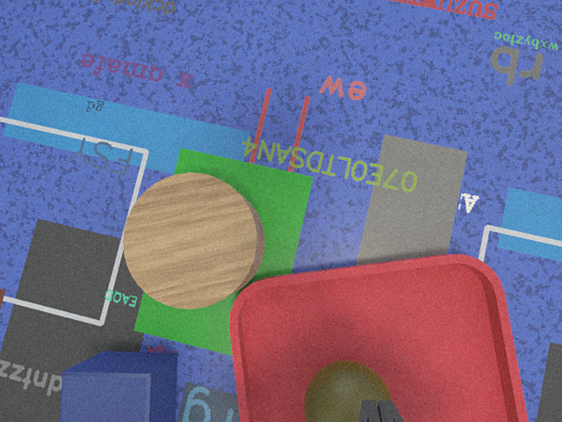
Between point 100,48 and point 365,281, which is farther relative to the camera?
point 100,48

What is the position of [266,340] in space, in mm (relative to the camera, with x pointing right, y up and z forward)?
(-7, -66, 216)

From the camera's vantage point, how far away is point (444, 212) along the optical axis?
21.9 cm

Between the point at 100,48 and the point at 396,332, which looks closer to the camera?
the point at 396,332

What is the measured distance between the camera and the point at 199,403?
0.218m

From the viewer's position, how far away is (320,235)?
222 millimetres

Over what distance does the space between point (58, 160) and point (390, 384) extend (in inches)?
8.36

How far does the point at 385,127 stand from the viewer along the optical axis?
8.88 inches

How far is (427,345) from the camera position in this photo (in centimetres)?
21.1

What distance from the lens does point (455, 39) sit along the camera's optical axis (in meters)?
0.228

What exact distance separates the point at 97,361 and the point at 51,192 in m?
0.097

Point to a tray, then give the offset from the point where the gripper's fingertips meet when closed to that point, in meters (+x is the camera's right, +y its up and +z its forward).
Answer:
(385, 329), offset (0.024, 0.004, 0.084)

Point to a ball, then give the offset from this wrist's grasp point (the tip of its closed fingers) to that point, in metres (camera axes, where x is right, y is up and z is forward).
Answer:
(342, 392), offset (-0.002, -0.013, 0.048)

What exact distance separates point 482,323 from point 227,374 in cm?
13.1

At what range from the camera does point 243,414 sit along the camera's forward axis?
201 mm

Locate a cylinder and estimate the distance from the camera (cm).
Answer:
(192,241), 18.9 cm

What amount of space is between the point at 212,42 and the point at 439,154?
0.452 ft

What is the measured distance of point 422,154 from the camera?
0.731ft

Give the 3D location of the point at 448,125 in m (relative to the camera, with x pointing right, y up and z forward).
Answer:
(0.088, 0.045, 0.223)

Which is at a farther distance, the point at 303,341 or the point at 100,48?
the point at 100,48
